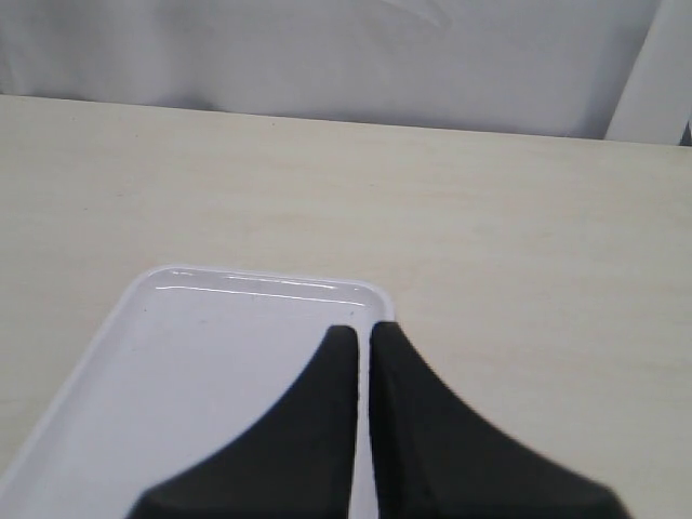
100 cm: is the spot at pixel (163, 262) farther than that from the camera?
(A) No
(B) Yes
A
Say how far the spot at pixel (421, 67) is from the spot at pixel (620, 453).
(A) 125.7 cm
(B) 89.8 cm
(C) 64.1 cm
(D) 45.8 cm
D
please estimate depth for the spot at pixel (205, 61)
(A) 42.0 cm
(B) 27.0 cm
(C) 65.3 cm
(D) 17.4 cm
C
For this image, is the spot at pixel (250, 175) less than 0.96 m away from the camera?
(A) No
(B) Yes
B
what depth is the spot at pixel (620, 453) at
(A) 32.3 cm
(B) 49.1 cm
A
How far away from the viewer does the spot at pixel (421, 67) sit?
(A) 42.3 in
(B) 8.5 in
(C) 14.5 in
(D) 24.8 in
D
